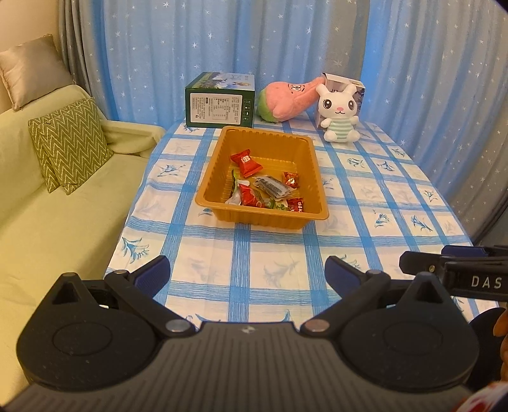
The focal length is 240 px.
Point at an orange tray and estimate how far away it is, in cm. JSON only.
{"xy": [208, 193], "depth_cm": 39.7}
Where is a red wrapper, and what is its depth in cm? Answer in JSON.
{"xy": [246, 161], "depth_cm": 51.8}
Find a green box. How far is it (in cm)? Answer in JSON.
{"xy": [219, 100], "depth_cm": 63.9}
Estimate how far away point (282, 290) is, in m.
0.330
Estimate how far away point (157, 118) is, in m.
1.204
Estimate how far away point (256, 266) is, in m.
0.360
